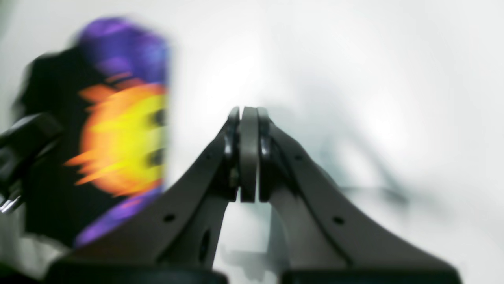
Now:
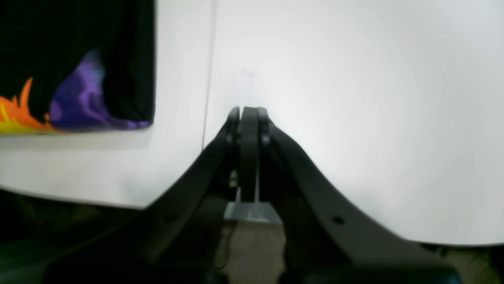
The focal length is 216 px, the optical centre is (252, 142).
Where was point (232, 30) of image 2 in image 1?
[285, 113]
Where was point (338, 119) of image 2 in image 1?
[462, 195]
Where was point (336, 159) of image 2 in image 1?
[473, 250]
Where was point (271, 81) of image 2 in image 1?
[349, 163]
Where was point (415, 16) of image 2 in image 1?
out of view
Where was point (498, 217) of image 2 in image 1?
out of view
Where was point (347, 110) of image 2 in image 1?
[475, 180]
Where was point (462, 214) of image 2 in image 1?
out of view
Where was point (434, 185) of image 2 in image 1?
out of view
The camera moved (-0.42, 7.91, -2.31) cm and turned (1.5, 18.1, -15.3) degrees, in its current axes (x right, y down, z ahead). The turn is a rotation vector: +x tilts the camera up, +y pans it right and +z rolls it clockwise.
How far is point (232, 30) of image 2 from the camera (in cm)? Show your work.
Same point in image 1: (285, 113)
Lens distortion: small
With the camera's turn undone = (285, 113) rotated by (-1.5, -18.1, 15.3) degrees = (223, 119)
Parallax in y = 119 − 30 = 89 px
Pixels from centre = 119 − 142 = -23 px
Depth = (focal length × move down − pixels from centre × move ahead) / parallax = (216 × 7.91 − (-23) × (-2.31)) / 89 = (1708.56 − 53.13) / 89 = 1655.43 / 89 = 18.6 cm
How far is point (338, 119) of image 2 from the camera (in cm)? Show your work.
Same point in image 1: (462, 195)
Lens distortion: small
With the camera's turn undone = (462, 195) rotated by (-1.5, -18.1, 15.3) degrees = (343, 226)
Parallax in y = 226 − 119 = 107 px
Pixels from centre = 226 − 142 = 84 px
Depth = (focal length × move down − pixels from centre × move ahead) / parallax = (216 × 7.91 − 84 × (-2.31)) / 107 = (1708.56 − (-194.04)) / 107 = 1902.6 / 107 = 17.8 cm
